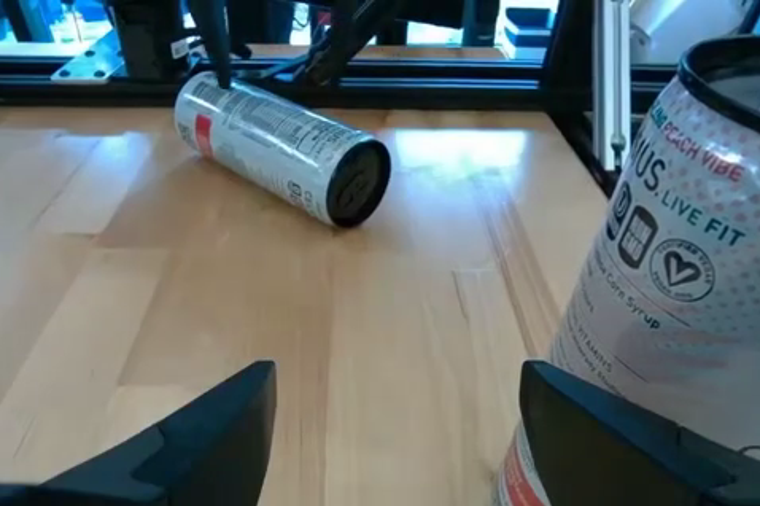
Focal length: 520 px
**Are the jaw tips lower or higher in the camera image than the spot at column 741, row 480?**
higher

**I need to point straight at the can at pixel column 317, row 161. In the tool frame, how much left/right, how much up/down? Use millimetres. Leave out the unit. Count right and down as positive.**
[-28, -26]

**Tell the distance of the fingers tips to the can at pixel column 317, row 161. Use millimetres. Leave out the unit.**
200

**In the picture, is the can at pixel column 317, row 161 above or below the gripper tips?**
above

